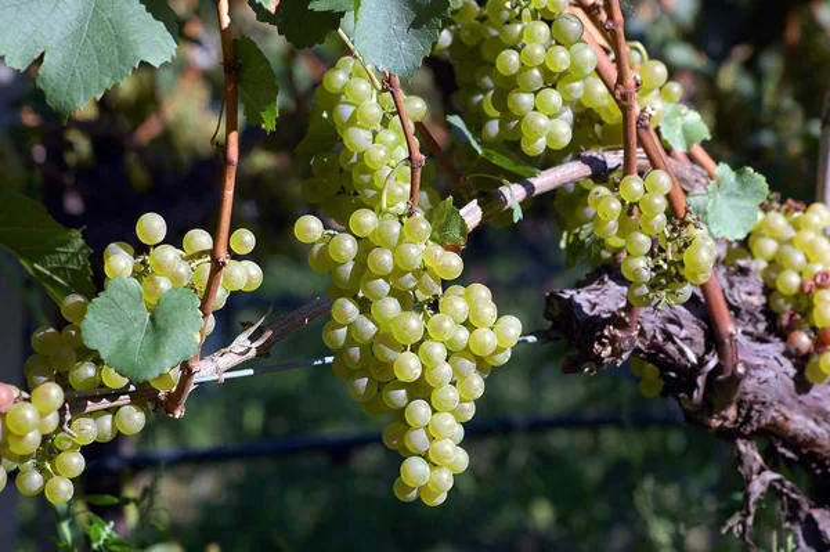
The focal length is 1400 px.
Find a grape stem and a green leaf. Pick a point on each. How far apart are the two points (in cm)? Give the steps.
Grape stem: at (408, 136), depth ≈ 66.3 cm
Green leaf: at (141, 329), depth ≈ 62.1 cm
Difference in the image plane ≈ 14.9 cm
Depth difference = 66.3 − 62.1 = 4.2 cm
Straight-line distance = √(difference in the image plane² + depth difference²) = √(14.9² + 4.2²) = 15.5 cm
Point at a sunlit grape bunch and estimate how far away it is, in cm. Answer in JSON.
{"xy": [408, 338], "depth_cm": 64.7}
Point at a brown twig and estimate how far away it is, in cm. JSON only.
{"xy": [675, 205], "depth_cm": 72.3}
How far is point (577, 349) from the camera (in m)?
0.77
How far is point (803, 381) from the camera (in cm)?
81.4
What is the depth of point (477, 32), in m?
0.76
